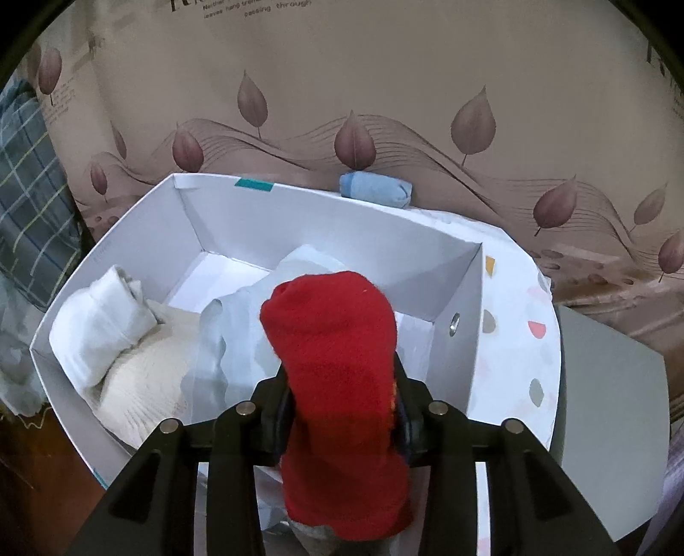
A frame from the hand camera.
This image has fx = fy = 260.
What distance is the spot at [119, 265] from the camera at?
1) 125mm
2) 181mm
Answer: 2)
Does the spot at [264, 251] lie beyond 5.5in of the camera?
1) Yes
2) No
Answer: 1)
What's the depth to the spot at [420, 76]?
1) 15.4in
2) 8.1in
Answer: 2)
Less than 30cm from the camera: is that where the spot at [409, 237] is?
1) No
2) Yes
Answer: 2)
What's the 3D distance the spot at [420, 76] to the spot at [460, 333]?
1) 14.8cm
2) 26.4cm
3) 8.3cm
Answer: 2)
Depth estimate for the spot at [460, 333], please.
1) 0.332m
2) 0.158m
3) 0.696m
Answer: 2)
